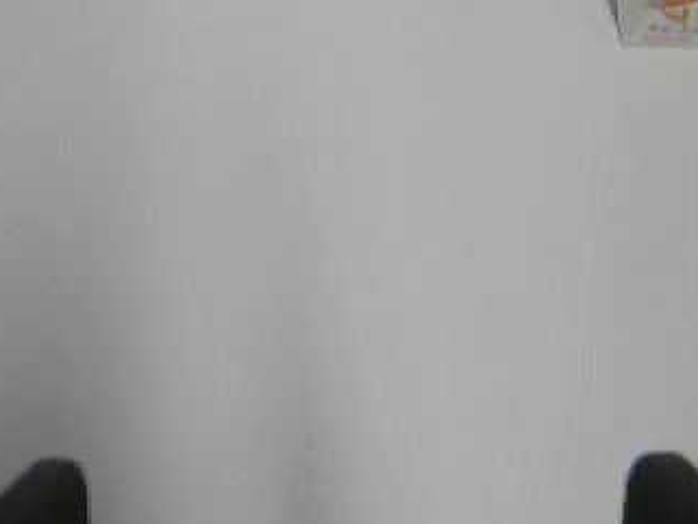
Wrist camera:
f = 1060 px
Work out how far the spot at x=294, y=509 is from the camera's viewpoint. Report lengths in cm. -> 31.7
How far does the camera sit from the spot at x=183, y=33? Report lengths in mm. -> 375
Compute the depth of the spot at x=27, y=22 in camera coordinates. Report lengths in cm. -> 37.7
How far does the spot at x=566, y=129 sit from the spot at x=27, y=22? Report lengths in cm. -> 19.3
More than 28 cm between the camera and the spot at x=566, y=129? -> yes
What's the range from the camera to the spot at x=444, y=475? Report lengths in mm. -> 319
